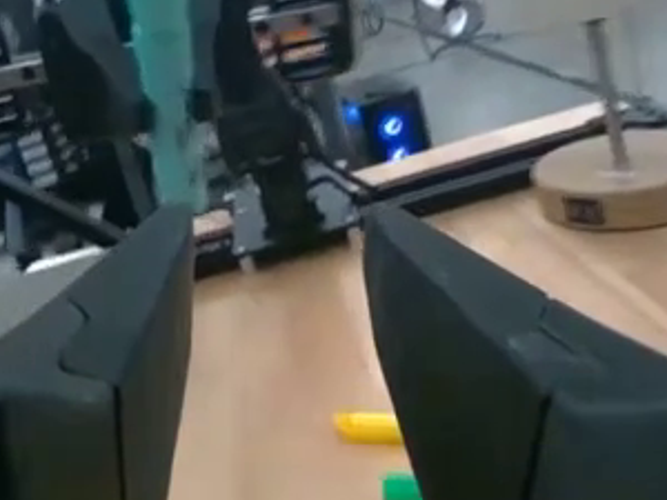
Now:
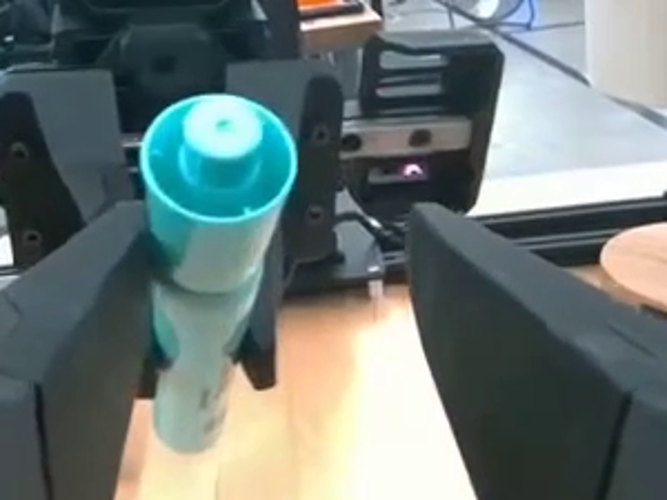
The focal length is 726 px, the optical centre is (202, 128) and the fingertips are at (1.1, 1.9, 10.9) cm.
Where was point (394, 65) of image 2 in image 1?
out of view
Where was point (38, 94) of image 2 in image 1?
[63, 11]
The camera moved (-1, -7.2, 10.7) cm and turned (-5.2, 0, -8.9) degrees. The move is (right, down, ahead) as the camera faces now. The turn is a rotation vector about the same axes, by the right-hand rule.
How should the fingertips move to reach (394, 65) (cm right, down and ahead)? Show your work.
Match in image 1: out of view, so can't triangulate
Depth ≈ 20.9 cm
Right of the camera = (x − centre x) × depth / focal length = (394 − 202) × 20.9 / 726 = 5.5 cm
Down from the camera = (y − centre y) × depth / focal length = (65 − 128) × 20.9 / 726 = -1.8 cm
Offset = (right, down, depth) − fingertips = (5.5, -1.8, 20.9) − (1.1, 1.9, 10.9) = (4.4, -3.7, 10.0) cm
If I closed now, would that point be between the fingertips? no
